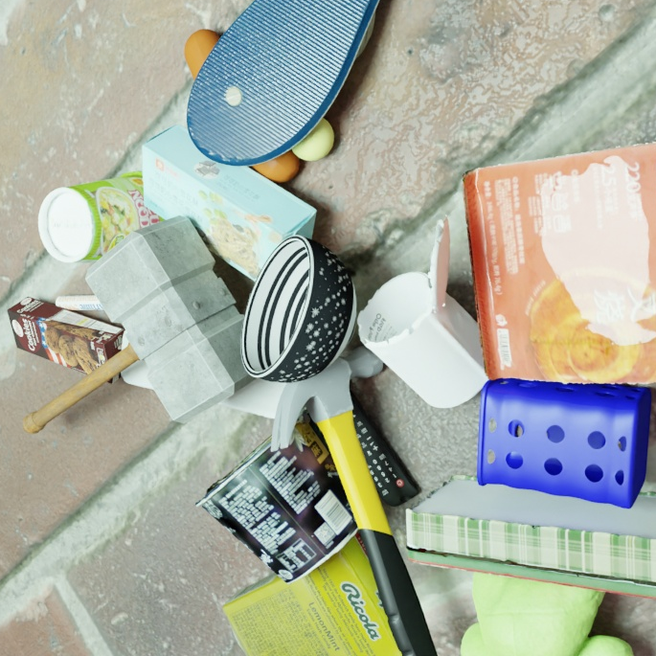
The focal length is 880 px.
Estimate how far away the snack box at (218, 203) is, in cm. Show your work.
Edge pixels: (152, 137), (312, 237)
Actual size ≈ 17.3 cm
Size in the image = √((312 − 152)² + (237 − 137)²) = 189 px
Depth = focal length × actual size ÷ size in the image = 880 × 17.3 ÷ 189 = 80.6 cm
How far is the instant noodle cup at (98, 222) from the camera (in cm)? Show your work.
Edge pixels: (42, 243), (159, 217)
Actual size ≈ 11.7 cm
Size in the image = √((159 − 42)² + (243 − 217)²) = 120 px
Depth = focal length × actual size ÷ size in the image = 880 × 11.7 ÷ 120 = 85.8 cm
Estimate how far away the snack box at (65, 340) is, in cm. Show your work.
Edge pixels: (8, 309), (121, 350)
Actual size ≈ 13.0 cm
Size in the image = √((121 − 8)² + (350 − 309)²) = 120 px
Depth = focal length × actual size ÷ size in the image = 880 × 13.0 ÷ 120 = 95.3 cm
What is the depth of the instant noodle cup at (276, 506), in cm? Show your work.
Edge pixels: (217, 521), (318, 437)
Actual size ≈ 11.8 cm
Size in the image = √((318 − 217)² + (521 − 437)²) = 131 px
Depth = focal length × actual size ÷ size in the image = 880 × 11.8 ÷ 131 = 79.3 cm
